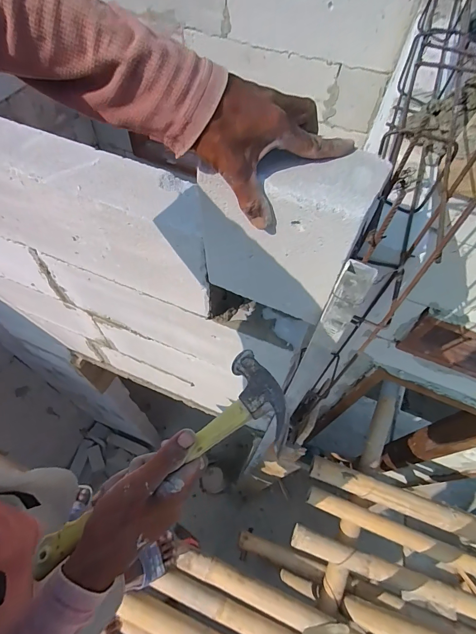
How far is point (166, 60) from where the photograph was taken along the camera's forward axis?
23.6 cm

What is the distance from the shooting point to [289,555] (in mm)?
1156

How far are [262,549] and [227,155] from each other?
4.318 ft

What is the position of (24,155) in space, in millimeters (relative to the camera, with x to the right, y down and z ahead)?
(-308, -232, 481)

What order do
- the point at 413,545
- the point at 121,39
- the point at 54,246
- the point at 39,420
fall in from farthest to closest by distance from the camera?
the point at 39,420 → the point at 413,545 → the point at 54,246 → the point at 121,39

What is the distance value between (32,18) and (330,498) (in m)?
1.355

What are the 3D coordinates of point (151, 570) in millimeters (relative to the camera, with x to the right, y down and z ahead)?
(-263, 771, 1016)

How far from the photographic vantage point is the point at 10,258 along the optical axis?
73.9 centimetres

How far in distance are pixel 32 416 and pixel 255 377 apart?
2.210 metres

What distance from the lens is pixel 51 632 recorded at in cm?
25.2

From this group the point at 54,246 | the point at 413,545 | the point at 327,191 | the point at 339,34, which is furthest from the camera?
the point at 413,545

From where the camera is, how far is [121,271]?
22.86 inches

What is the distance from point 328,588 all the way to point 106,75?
1444mm

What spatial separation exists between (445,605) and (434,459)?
530 mm

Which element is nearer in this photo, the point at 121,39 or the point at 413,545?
the point at 121,39

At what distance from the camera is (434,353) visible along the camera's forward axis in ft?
2.966

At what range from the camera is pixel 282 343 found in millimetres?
571

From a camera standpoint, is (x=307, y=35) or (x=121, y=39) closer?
(x=121, y=39)

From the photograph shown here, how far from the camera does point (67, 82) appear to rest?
0.818ft

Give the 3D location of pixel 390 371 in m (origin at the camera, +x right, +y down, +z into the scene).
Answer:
(0.481, 0.170, 1.053)

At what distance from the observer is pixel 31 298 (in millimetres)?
893

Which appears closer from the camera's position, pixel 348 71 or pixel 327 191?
pixel 327 191

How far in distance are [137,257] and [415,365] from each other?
864 millimetres
